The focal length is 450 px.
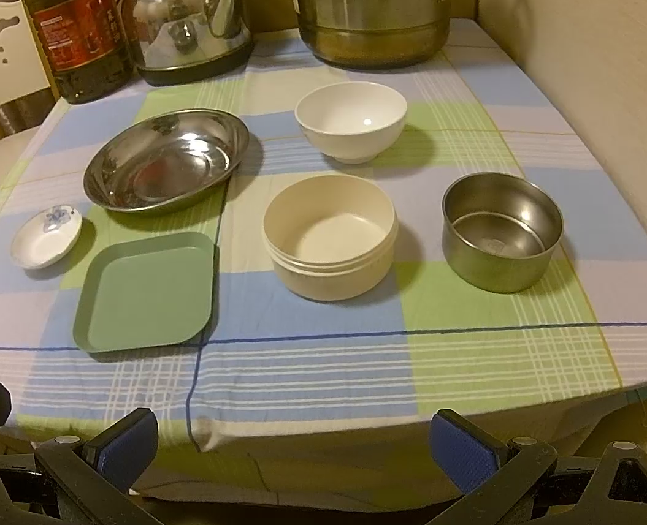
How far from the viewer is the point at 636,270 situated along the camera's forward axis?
38.5cm

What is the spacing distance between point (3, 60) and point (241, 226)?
1529 mm

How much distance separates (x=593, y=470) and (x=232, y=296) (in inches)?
14.29

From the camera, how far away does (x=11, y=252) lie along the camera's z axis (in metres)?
0.45

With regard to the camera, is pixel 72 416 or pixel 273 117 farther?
pixel 273 117

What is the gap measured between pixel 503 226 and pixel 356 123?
21.3 centimetres

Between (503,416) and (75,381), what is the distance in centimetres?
36.4

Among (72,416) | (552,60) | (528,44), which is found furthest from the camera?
(528,44)

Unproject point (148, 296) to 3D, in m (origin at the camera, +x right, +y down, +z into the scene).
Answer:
(-0.167, 0.031, 0.416)

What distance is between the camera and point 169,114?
59.7 cm

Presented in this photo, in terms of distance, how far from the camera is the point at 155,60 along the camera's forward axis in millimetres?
708

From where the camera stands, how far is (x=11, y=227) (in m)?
0.52

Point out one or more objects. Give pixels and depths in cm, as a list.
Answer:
- green square plate (148, 290): 42.1 cm
- steel bowl (501, 231): 42.9 cm
- wide steel dish (167, 160): 56.2 cm
- small flowered saucer (45, 238): 49.1 cm
- white bowl (351, 120): 53.2 cm

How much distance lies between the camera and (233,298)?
40.8cm

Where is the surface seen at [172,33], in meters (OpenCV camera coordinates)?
(-0.244, -0.391, 0.673)

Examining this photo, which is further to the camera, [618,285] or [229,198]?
[229,198]

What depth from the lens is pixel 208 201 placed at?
1.664 feet

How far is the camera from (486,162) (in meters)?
0.51
